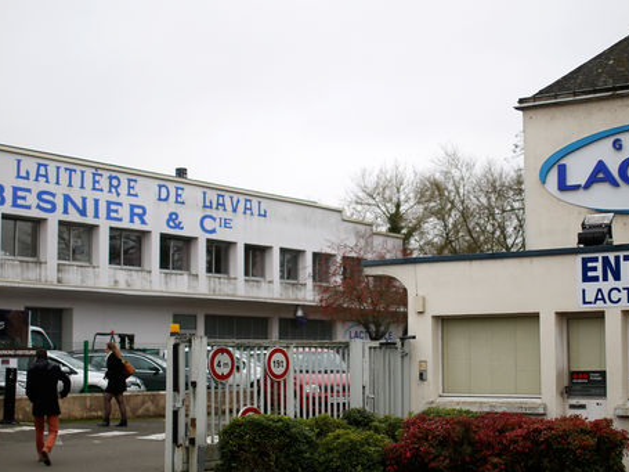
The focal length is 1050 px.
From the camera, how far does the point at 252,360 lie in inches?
587

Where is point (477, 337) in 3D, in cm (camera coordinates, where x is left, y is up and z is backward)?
(-260, -161, -1673)

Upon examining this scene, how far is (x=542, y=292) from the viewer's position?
15855mm

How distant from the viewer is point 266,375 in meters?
15.0

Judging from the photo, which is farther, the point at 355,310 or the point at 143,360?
the point at 355,310

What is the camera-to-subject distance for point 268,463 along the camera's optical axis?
44.7ft

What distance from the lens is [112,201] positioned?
141 feet

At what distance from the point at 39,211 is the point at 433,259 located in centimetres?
2632

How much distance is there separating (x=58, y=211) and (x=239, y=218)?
992 cm

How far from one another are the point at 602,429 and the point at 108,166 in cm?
3257

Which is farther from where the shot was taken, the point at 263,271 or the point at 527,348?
the point at 263,271

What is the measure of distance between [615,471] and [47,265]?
1221 inches

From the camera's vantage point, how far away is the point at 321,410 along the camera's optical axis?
52.0ft

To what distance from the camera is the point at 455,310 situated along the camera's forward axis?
16.7 m

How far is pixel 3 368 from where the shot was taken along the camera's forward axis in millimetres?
24890

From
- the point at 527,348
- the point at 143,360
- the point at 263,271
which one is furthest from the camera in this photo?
the point at 263,271

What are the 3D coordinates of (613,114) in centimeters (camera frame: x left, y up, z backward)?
(-539, 220, -1881)

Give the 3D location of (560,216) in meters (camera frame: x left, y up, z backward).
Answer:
(-4.53, 0.36, -19.25)

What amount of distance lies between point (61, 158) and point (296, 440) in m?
29.6

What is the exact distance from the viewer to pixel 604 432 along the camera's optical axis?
12734 mm

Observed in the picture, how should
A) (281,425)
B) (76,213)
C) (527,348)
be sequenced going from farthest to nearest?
(76,213) → (527,348) → (281,425)

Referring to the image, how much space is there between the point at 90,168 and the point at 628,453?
31084mm

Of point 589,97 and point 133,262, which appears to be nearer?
point 589,97
